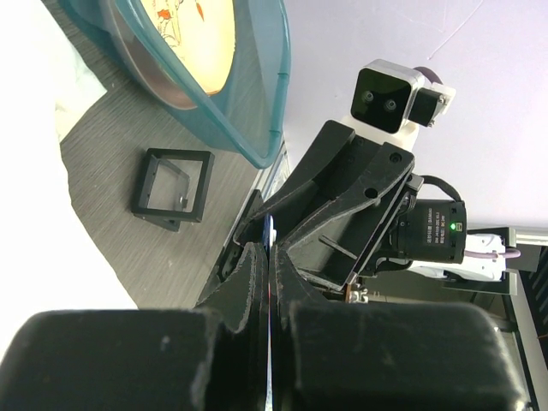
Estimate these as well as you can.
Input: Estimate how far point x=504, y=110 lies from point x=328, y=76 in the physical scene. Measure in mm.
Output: around 343 millimeters
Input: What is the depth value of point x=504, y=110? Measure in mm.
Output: around 636 millimeters
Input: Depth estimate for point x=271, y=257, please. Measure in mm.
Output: around 121 millimeters
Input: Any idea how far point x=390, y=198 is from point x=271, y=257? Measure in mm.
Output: around 128 millimeters
